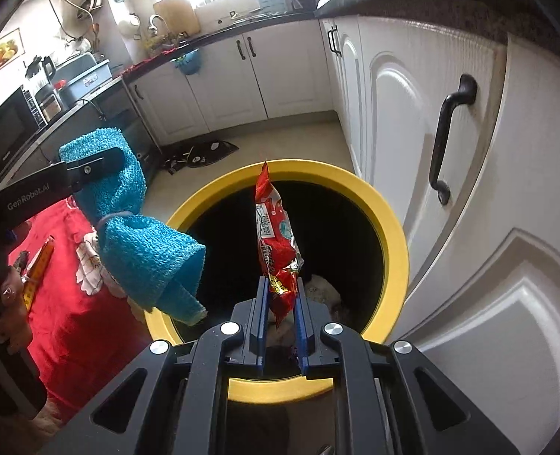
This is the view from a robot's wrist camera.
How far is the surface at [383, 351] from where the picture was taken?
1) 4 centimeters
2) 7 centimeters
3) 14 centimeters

2

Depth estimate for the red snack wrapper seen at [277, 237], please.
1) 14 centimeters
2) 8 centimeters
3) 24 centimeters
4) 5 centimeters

1

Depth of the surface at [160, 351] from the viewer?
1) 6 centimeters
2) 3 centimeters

1

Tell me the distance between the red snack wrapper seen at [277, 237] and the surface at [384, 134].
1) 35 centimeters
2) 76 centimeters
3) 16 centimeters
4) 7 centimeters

1

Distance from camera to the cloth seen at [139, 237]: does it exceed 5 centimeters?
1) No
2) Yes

2

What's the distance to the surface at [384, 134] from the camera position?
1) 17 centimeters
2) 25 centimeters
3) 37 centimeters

3

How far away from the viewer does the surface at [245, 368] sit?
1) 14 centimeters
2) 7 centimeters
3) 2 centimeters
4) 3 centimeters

2

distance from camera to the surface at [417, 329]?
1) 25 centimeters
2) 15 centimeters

1

